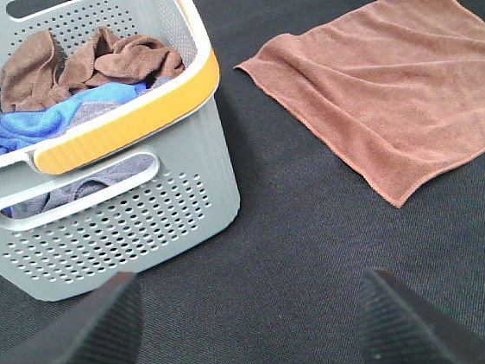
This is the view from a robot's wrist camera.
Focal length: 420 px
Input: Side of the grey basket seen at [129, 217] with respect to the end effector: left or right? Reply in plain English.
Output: To center on the grey basket seen at [129, 217], the arm must translate left.
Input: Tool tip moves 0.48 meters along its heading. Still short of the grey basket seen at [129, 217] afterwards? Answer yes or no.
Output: no
